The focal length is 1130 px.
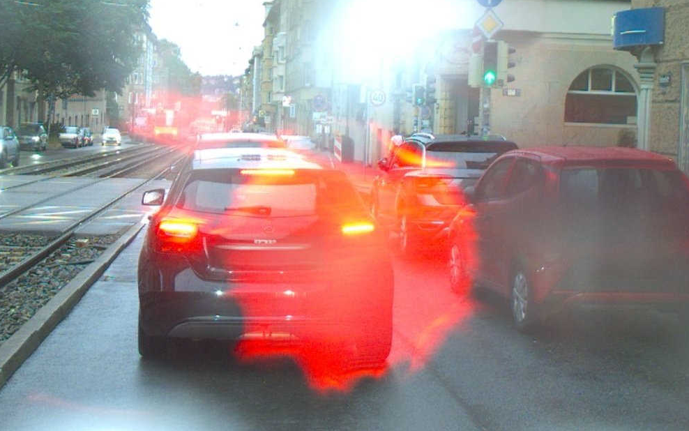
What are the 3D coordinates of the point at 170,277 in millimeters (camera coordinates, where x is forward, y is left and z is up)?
(7362, 1143, -389)

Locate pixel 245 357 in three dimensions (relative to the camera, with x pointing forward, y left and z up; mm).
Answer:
(7429, 650, -883)

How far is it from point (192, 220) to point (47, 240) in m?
9.42

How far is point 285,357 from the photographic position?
7.34m

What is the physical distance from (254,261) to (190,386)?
86 cm

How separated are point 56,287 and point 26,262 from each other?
334 centimetres

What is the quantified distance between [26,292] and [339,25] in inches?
1925

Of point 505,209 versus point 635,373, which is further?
point 505,209

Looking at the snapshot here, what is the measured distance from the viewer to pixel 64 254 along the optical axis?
48.6ft

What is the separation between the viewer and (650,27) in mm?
18255

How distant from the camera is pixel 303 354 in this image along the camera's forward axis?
7.49m

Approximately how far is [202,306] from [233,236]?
0.49 meters

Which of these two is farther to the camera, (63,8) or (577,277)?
(63,8)

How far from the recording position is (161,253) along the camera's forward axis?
7.36 m

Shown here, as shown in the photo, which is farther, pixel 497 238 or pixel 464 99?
pixel 464 99

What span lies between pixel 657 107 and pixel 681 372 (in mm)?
11400

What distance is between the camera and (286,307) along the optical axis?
7435 millimetres

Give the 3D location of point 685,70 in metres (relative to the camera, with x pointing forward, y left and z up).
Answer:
(17.45, -5.18, 2.12)

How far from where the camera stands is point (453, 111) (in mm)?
35588

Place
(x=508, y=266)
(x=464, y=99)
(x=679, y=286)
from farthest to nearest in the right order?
(x=464, y=99)
(x=508, y=266)
(x=679, y=286)

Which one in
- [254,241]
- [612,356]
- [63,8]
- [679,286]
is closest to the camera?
[254,241]

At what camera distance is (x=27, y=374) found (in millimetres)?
7047

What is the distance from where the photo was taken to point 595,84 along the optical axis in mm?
39790
